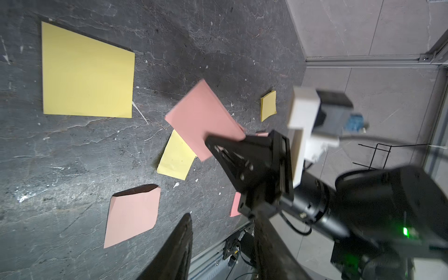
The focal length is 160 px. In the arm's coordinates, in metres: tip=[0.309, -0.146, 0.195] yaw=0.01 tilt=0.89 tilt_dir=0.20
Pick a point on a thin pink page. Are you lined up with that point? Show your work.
Thin pink page: pixel (199, 118)
Spot straight below the gripper: (116, 146)
Offset right in the picture ≈ 0.068 m
Offset up in the picture ≈ 0.035 m
Picture right, in the arm's axes = (cos(yaw), sin(yaw)) = (cos(0.01), sin(0.01)) = (1.000, 0.010)
Picture up, in the arm's axes = (-sin(yaw), cos(yaw)) = (-0.010, 1.000)
Move = offset right × picture right + offset up × picture up = 0.068 × (1.000, 0.010) + 0.035 × (-0.010, 1.000) = (0.068, 0.036) m
Target = tip + move = (0.309, -0.146) + (0.068, 0.036) = (0.377, -0.110) m
Distance to move = √(0.068² + 0.036²) = 0.077 m
Lined up (within 0.02 m)? 0.077 ≥ 0.02, so no
